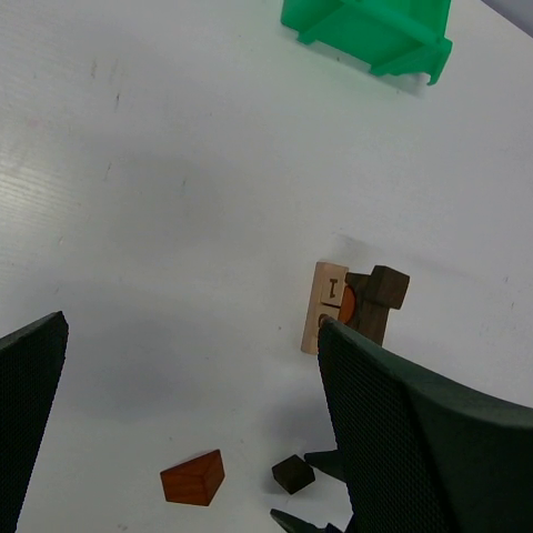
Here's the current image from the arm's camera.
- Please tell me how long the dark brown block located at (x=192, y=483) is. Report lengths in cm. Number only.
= 5.5
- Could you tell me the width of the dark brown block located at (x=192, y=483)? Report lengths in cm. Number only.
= 3.8
